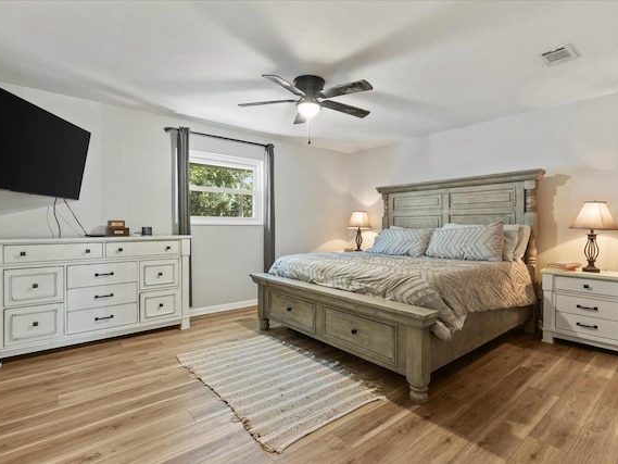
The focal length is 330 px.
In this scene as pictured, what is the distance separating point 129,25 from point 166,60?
1.44 feet

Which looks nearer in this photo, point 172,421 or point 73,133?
point 172,421

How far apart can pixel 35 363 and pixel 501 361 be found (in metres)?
3.82

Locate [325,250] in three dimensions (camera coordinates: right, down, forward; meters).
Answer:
(0.28, 0.31, 5.52)

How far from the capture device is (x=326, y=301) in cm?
272

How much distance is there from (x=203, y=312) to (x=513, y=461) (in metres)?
3.52

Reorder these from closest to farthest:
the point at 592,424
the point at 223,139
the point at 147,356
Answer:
the point at 592,424 < the point at 147,356 < the point at 223,139

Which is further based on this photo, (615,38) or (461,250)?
(461,250)

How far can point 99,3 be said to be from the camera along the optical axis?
194 centimetres

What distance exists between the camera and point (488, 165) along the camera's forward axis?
3975 millimetres

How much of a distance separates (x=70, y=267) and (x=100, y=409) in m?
1.48

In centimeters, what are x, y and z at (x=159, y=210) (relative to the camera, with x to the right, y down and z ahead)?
(-176, -26, 392)

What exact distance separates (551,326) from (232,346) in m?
3.00

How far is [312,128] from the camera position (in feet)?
14.4

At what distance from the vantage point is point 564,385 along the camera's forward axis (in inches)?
89.2

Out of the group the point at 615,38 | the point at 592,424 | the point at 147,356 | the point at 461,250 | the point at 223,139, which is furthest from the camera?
the point at 223,139

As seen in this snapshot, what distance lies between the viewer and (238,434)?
5.85 feet

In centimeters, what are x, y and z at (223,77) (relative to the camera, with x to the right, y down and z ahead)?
(-74, -133, 287)

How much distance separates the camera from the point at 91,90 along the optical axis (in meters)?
3.21

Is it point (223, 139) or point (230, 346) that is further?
point (223, 139)

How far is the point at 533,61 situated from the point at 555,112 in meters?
1.25

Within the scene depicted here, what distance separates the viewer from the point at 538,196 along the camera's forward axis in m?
3.56

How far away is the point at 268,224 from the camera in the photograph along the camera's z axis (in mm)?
4662
